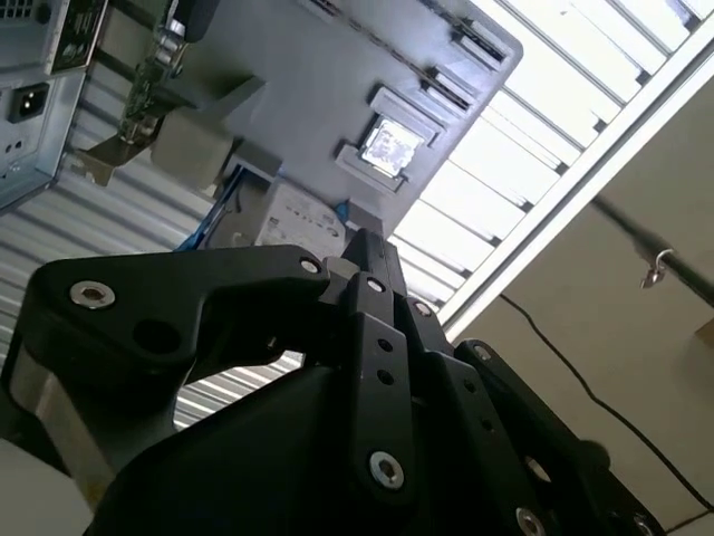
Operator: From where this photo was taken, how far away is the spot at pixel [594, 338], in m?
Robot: From where the picture was taken, the spot at pixel [594, 338] is about 1.525 m away.
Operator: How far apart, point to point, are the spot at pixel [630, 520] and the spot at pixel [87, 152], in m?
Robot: The distance of the spot at pixel [630, 520] from the spot at pixel [87, 152] is about 0.255 m.
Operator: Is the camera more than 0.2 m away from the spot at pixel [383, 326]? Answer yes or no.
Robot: No
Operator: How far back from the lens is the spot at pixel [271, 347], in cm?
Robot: In this image, the depth of the spot at pixel [271, 347] is roughly 10.6 cm.
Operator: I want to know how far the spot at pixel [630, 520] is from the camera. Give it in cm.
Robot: The depth of the spot at pixel [630, 520] is 7.7 cm.
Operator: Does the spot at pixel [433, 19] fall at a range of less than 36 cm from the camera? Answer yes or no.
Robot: Yes
